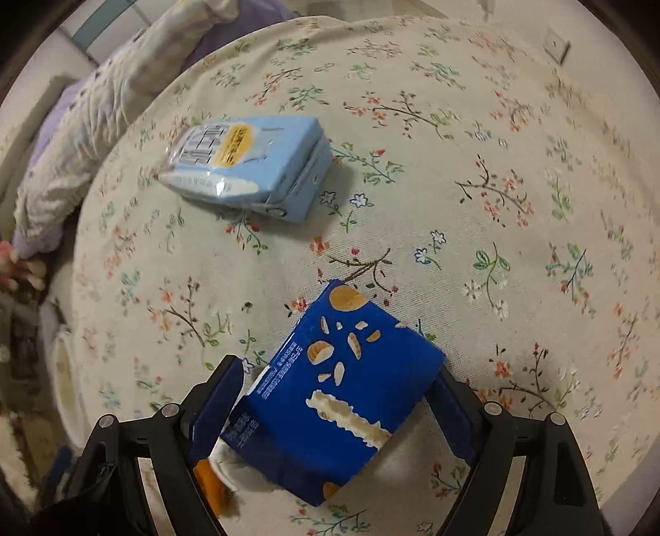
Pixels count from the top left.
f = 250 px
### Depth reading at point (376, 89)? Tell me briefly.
Somewhere near 6.0 inches.

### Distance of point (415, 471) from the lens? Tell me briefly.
I'd say 3.9 inches.

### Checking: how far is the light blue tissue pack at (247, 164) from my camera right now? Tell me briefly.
The depth is 4.3 inches.

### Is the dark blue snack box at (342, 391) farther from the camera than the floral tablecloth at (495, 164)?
No

